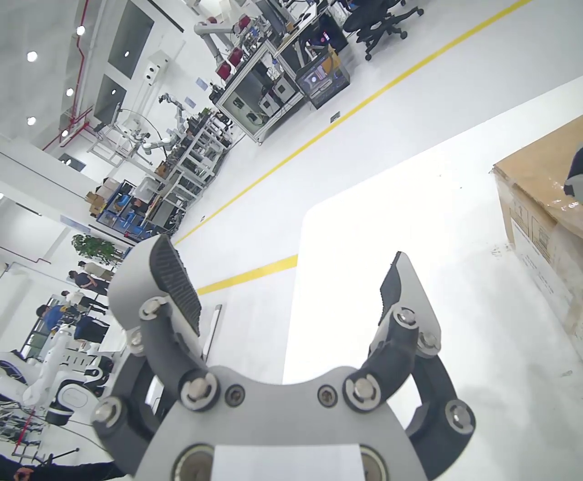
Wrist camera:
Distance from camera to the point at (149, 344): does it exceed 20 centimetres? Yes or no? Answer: No.
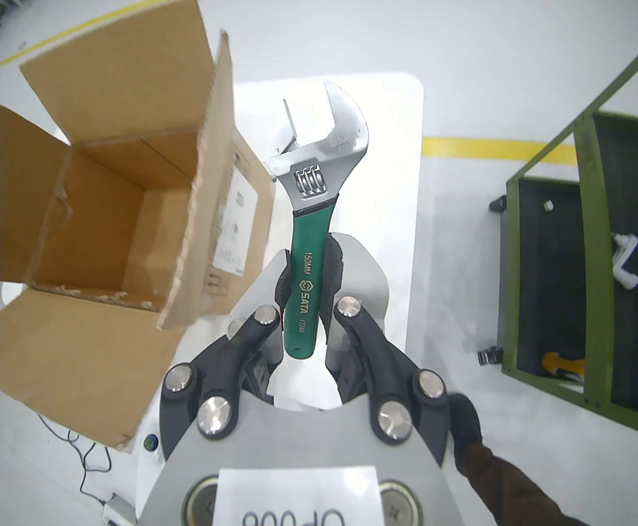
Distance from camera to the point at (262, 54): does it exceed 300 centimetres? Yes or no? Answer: No.
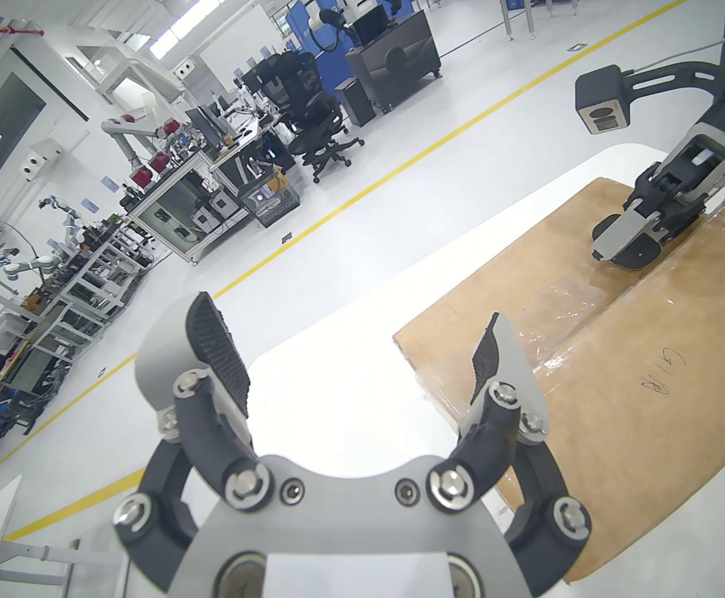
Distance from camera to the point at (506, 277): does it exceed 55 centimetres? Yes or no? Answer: No.
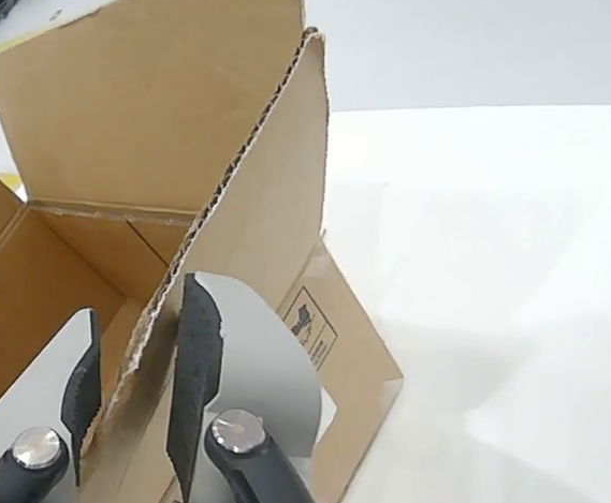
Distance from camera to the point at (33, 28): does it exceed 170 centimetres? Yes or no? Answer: Yes.
